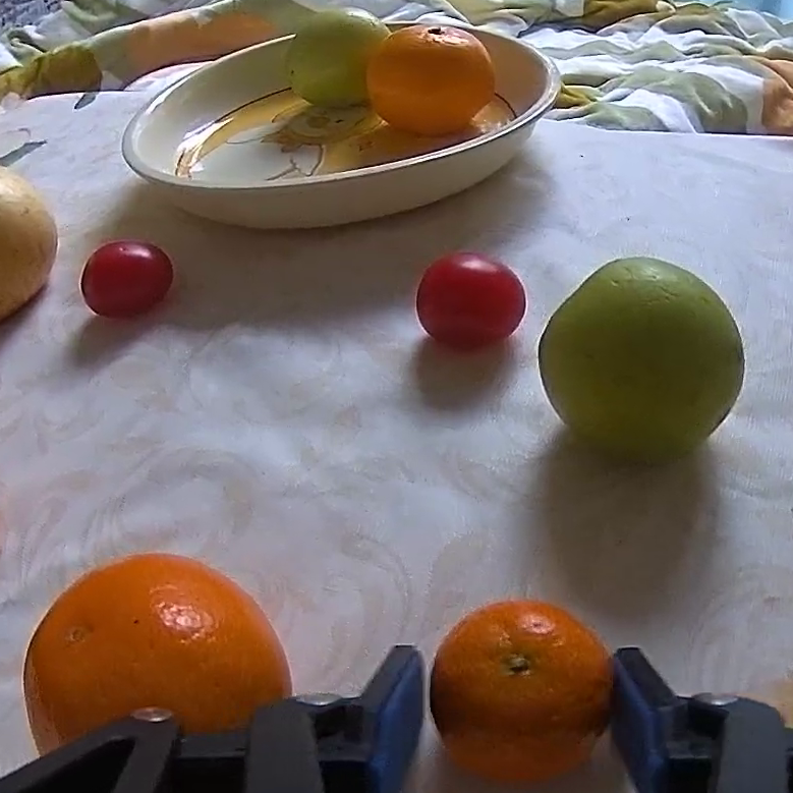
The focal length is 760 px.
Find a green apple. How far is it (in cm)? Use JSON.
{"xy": [643, 349], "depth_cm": 17.1}
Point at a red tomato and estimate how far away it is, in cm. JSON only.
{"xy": [468, 299], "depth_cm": 21.5}
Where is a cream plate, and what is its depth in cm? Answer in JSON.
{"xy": [247, 157], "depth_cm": 30.7}
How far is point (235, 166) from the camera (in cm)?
30.2
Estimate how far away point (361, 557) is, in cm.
18.3
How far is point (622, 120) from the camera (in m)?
0.578
